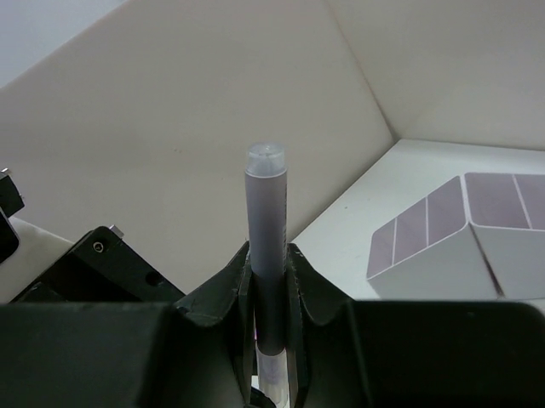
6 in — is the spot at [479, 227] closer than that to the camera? No.
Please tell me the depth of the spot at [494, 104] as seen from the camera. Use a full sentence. The spot at [494, 104] lies at roughly 22 in from the camera.
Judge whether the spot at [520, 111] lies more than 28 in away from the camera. No.
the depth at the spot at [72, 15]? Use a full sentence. From the viewpoint of this photo, the spot at [72, 15] is 27 in away.
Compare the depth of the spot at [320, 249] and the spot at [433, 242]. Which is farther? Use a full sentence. Measured from the camera, the farther of the spot at [320, 249] and the spot at [433, 242] is the spot at [320, 249].
